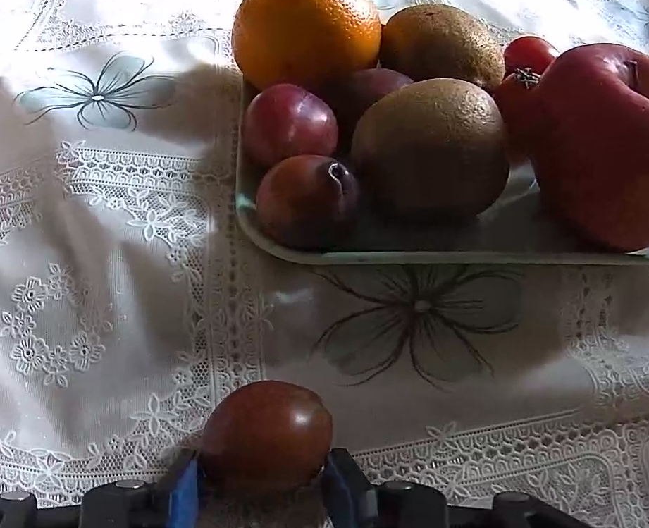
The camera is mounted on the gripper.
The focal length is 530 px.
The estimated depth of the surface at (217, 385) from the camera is 17.6 centimetres.
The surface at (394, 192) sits 18.1 centimetres from the camera.
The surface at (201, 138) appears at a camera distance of 21.7 centimetres.
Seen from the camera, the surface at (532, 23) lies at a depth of 32.9 centimetres.
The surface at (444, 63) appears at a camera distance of 21.6 centimetres.
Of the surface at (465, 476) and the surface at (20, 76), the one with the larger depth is the surface at (20, 76).
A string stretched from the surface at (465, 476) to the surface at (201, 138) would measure 16.8 centimetres.
